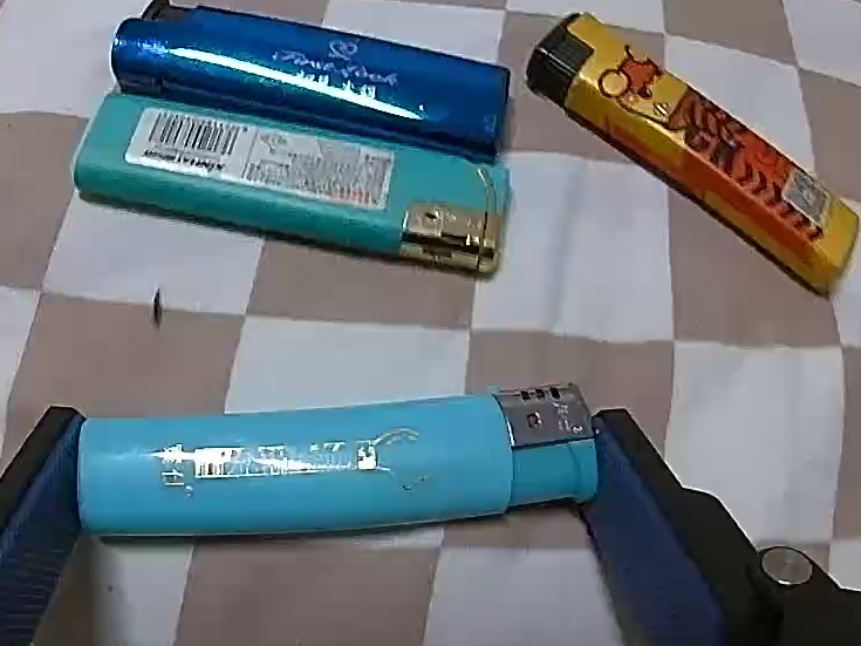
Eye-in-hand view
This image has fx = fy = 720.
Seen from the camera, does reaching the dark blue lighter located at (219, 58) from its left put the hand between the light blue lighter located at (460, 455) and the dark blue lighter located at (219, 58)?
(A) yes
(B) no
Answer: (B)
Suppose the dark blue lighter located at (219, 58) stays put and the light blue lighter located at (460, 455) gets nudged toward it. Seen from the camera, does the light blue lighter located at (460, 455) slide left or right?
(A) left
(B) right
Answer: (A)
Suppose the yellow lighter located at (583, 68) gets flicked horizontally so it leaves the picture as soon as possible. Does it go left or right?
(A) left
(B) right
Answer: (B)
